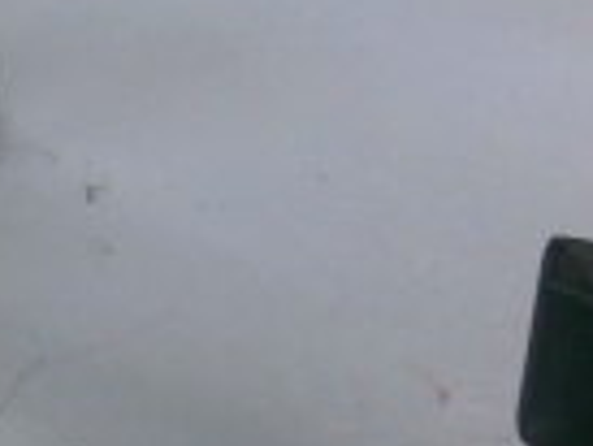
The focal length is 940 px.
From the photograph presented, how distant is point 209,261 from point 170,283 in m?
0.013

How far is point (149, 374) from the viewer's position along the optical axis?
203 mm

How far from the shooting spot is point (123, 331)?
21.2cm

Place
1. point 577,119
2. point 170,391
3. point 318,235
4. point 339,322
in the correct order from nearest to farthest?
point 170,391
point 339,322
point 318,235
point 577,119

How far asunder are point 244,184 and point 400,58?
9.1 centimetres

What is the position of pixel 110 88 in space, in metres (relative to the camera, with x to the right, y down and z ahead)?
(-0.059, -0.043, 0.296)

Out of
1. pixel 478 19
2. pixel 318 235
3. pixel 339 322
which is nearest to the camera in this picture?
pixel 339 322

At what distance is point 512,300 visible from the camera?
237 millimetres

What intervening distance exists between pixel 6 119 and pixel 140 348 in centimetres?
10.5

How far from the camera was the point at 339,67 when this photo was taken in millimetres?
320

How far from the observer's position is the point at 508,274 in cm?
24.4

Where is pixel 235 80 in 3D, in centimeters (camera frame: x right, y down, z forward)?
(-2.0, -4.6, 30.7)

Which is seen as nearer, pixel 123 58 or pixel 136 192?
pixel 136 192

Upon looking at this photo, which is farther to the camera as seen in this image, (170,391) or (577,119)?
(577,119)

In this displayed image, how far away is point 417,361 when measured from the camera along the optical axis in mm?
217

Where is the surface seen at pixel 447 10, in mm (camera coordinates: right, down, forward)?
(52, -76, 358)

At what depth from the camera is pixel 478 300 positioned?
0.235m

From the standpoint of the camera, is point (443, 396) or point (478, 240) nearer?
point (443, 396)

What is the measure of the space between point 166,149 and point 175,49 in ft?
0.199

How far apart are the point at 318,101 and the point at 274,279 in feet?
0.284

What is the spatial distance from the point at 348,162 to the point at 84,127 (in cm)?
7.7

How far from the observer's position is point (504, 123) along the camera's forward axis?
0.301 metres

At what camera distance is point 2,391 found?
0.193m
